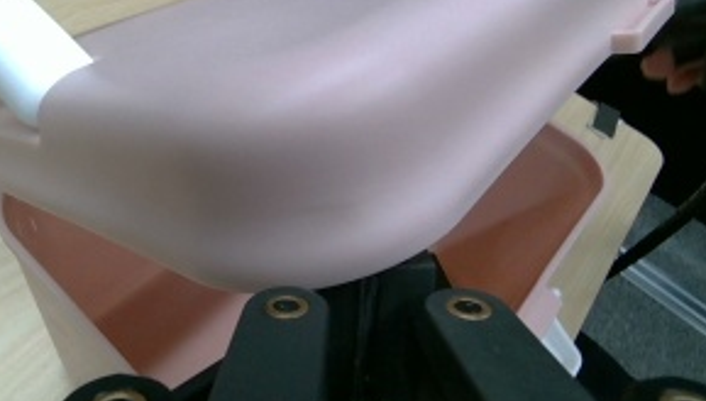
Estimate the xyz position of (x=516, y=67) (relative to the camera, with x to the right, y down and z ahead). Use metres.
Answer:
(0.030, -0.025, 0.100)

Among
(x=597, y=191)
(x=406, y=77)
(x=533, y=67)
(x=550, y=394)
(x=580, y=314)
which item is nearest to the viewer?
(x=550, y=394)

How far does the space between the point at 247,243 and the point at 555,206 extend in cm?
22.7

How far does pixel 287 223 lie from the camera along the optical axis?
0.247 feet

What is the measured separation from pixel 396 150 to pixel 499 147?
3.0cm

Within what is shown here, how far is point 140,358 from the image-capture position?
25.6 centimetres

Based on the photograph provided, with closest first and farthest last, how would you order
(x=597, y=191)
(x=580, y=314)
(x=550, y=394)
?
(x=550, y=394) → (x=597, y=191) → (x=580, y=314)

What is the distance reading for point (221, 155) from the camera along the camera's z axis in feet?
0.232

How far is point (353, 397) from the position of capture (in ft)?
0.277

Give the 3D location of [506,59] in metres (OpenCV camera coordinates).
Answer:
(0.027, -0.025, 0.097)

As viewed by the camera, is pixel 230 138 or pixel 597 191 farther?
pixel 597 191

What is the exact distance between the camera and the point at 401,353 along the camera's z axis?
83 millimetres

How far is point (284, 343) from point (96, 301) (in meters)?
0.231

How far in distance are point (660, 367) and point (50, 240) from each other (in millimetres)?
1246

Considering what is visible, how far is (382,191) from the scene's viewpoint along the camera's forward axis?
0.079 meters

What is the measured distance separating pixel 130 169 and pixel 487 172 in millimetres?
62

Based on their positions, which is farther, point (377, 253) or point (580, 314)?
point (580, 314)

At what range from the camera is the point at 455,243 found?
1.089 feet

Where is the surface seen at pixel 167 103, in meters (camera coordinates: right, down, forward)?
(-0.027, -0.014, 0.075)

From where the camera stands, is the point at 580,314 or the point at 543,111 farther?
the point at 580,314

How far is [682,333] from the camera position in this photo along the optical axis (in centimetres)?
121.4

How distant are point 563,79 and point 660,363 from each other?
4.058 feet

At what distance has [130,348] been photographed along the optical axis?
257 mm
